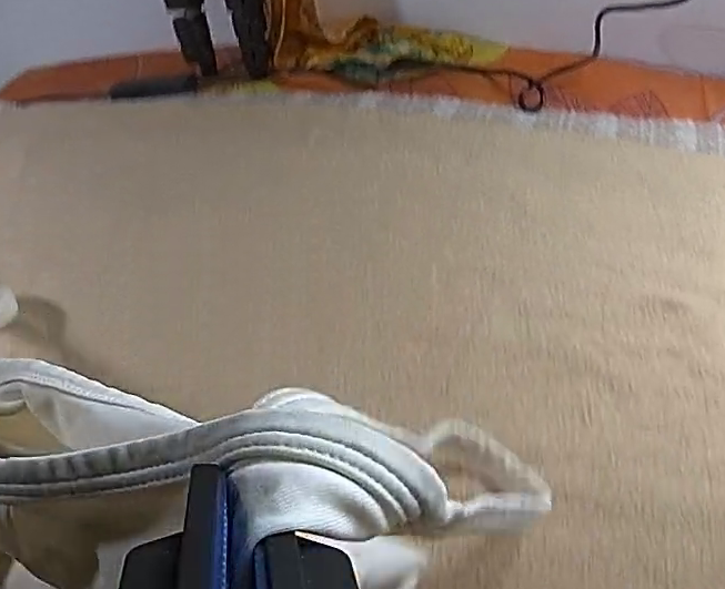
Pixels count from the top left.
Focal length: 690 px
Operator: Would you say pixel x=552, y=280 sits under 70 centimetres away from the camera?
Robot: yes
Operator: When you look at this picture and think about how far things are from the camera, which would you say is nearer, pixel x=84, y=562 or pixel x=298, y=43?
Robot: Pixel x=84, y=562 is in front.
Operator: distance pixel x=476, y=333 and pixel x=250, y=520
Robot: Approximately 17.8 centimetres.
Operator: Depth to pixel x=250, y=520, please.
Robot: Roughly 10.5 centimetres.
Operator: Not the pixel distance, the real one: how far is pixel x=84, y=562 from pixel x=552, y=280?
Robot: Around 21.6 centimetres.
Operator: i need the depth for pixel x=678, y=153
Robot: I'd estimate 33.8 centimetres.
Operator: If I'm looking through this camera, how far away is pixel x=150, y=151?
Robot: I'd say 41.0 centimetres.
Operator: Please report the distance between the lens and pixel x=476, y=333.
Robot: Maybe 27.0 centimetres.
